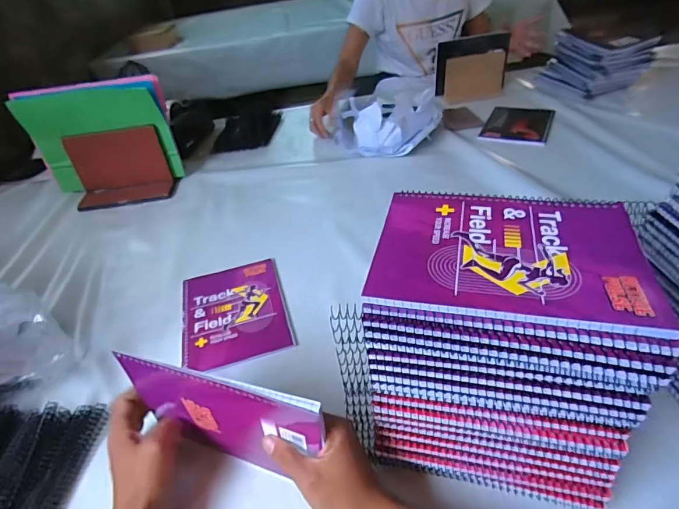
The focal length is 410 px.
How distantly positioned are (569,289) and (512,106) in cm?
96.0

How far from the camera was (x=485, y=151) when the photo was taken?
926 mm

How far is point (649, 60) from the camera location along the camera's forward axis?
44.92 inches

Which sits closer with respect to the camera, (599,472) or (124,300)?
(599,472)

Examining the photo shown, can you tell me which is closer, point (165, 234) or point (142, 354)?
point (142, 354)

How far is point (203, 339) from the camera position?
565 millimetres

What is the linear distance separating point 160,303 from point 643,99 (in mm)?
1336

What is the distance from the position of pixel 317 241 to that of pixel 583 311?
54.6 centimetres

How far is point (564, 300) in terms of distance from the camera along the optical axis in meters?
0.28

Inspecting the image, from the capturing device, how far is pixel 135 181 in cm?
93.8

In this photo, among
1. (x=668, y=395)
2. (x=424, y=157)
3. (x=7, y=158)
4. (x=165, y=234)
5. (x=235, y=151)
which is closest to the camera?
(x=668, y=395)

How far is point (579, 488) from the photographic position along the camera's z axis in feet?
1.12

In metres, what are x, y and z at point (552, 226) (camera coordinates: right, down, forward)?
(0.176, -0.023, 0.340)

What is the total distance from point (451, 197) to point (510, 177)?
53.6 centimetres

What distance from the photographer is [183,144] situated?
1.07 m

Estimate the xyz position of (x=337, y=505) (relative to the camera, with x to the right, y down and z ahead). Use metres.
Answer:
(-0.002, 0.195, 0.321)

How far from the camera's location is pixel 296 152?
106.3cm

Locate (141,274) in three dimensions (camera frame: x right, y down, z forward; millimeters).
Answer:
(-352, 36, 731)

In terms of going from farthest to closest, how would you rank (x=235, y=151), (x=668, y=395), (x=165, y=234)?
(x=235, y=151) → (x=165, y=234) → (x=668, y=395)

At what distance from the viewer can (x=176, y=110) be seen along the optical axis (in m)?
1.05

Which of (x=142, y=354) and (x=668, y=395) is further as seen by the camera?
(x=142, y=354)

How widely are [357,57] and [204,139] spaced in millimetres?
534

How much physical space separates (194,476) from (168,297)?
1.096ft
